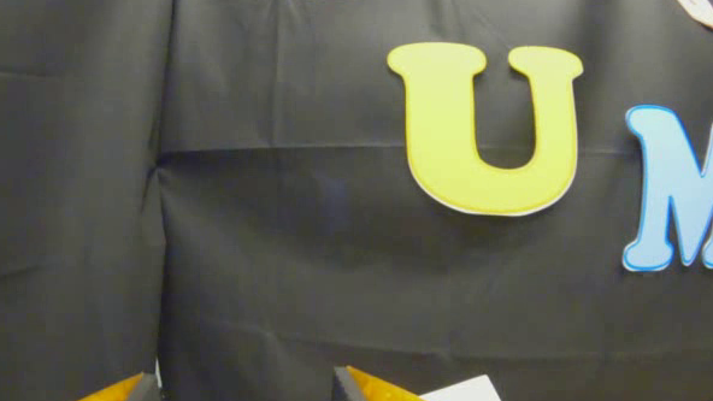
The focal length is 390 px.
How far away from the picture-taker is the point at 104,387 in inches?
24.83

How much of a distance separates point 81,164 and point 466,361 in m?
0.869

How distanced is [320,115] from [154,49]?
49.3cm

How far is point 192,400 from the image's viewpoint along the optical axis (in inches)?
31.60

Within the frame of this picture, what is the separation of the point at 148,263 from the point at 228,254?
214 millimetres

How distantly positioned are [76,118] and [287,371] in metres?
0.744

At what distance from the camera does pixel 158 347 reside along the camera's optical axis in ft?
2.704

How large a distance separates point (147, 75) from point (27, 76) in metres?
0.323

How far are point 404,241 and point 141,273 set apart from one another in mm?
586

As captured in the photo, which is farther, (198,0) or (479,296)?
(198,0)

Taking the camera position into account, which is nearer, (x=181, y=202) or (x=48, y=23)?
(x=48, y=23)

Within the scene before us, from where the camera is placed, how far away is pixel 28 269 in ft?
1.625

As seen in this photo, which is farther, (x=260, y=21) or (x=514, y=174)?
(x=260, y=21)

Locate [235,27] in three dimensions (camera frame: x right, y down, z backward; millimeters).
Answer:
(-259, -477, -803)

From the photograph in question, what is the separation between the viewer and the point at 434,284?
0.659m

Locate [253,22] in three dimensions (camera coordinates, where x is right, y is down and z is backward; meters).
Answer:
(-0.210, -0.476, -0.788)

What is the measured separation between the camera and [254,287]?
29.18 inches

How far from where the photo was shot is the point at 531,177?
0.606 meters

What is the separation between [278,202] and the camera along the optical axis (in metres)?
0.737

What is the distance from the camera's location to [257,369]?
2.440ft

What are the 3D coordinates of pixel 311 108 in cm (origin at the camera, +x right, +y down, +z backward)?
(-8.1, -20.2, -72.8)
